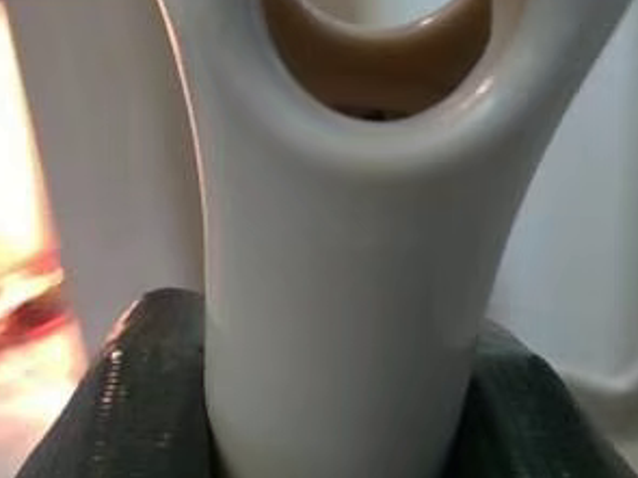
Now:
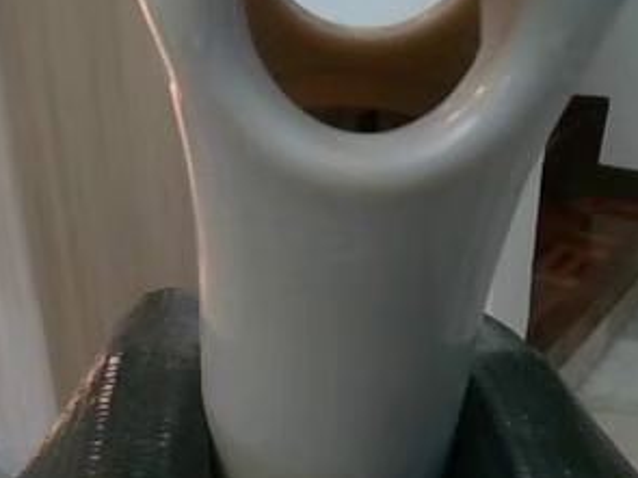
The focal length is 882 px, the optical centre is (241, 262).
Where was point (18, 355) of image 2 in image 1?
hidden
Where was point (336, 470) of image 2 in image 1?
on the gripper
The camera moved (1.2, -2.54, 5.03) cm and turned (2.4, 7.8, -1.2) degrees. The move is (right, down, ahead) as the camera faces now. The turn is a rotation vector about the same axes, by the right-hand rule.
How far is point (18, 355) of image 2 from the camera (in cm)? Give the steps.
Same point in image 1: hidden, so can't triangulate
Depth by eye ≈ 116.2 cm
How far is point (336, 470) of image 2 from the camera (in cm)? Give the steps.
Same point in image 1: it moves with the camera, so can't triangulate
Depth by eye ≈ 6.6 cm
